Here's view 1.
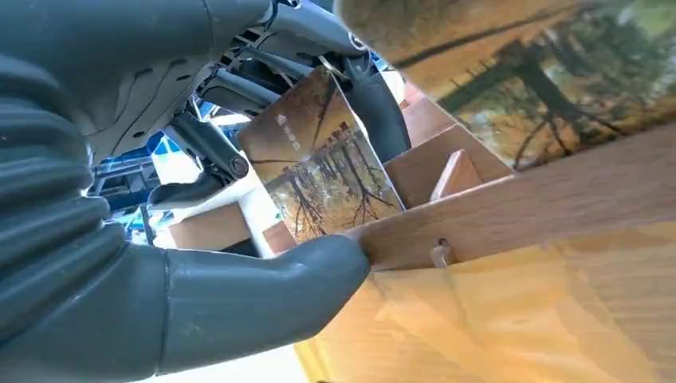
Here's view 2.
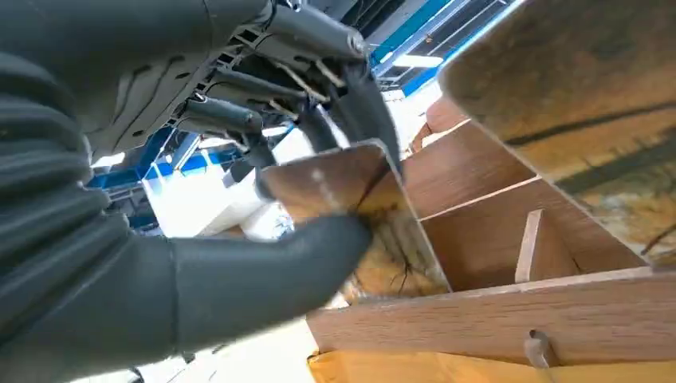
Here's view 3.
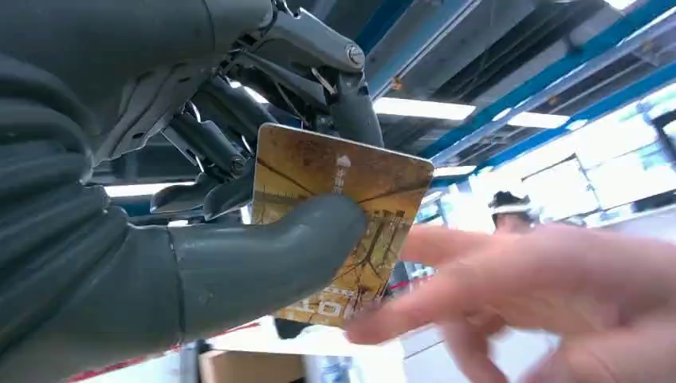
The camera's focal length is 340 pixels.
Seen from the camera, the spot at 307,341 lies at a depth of 43 cm.
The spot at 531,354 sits 32 cm from the camera.
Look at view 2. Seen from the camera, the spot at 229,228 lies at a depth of 96 cm.
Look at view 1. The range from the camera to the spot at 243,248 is 98 cm.
